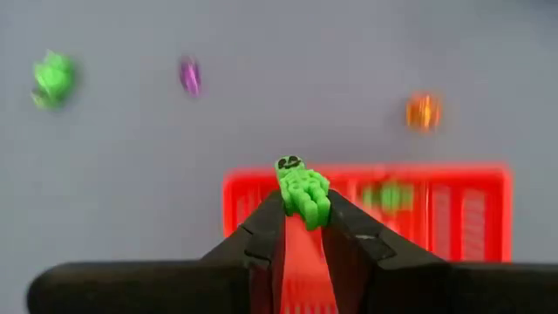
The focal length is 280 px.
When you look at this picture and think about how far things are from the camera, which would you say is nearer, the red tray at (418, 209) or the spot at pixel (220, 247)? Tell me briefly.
The spot at pixel (220, 247) is in front.
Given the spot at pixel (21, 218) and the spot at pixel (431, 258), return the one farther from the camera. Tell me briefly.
The spot at pixel (21, 218), I'd say.
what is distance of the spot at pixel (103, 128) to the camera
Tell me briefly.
Somewhere near 20.2 cm.
